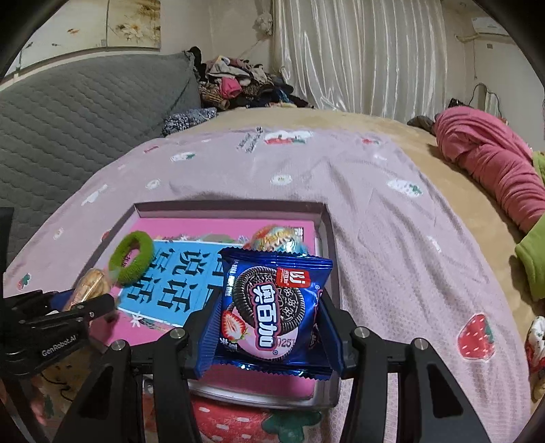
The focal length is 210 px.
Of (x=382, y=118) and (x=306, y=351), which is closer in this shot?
(x=306, y=351)

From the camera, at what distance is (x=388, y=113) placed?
1862 mm

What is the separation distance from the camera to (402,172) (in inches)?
15.02

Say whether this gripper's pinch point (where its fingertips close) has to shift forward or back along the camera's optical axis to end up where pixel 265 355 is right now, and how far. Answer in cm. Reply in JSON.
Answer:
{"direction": "back", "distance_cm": 4.1}

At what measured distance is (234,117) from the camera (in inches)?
40.67

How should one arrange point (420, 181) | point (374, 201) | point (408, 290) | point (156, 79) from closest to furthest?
point (408, 290)
point (374, 201)
point (420, 181)
point (156, 79)

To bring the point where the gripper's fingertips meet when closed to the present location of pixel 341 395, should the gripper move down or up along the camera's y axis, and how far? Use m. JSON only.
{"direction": "down", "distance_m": 0.082}

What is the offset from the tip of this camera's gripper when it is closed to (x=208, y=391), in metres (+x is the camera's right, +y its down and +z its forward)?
(-0.051, 0.087, 0.001)

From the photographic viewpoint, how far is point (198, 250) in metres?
0.249

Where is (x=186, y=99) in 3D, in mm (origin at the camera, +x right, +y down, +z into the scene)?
(-571, -941, 1107)

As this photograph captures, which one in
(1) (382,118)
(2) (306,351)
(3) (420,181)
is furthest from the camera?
(1) (382,118)

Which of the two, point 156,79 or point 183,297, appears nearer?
point 183,297

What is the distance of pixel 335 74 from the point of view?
1.637 m

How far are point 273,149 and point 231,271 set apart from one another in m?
0.435

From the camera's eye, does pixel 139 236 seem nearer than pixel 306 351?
No

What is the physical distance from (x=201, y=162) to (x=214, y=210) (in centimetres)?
23.0

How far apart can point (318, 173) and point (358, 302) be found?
0.817 ft

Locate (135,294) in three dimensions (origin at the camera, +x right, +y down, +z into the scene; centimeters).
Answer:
(-15.8, 6.6, 20.0)

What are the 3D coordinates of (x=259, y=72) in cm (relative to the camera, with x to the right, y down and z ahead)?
(-10.5, -151.1, 146.3)

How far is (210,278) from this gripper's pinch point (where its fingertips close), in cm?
11.0

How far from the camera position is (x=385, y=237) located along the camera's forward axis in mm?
244

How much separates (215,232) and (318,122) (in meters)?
0.787

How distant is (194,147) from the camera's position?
0.550 meters

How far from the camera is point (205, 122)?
0.998 metres

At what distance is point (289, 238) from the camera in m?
0.188

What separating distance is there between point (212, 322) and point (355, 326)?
6.3 cm

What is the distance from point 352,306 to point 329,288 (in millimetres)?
29
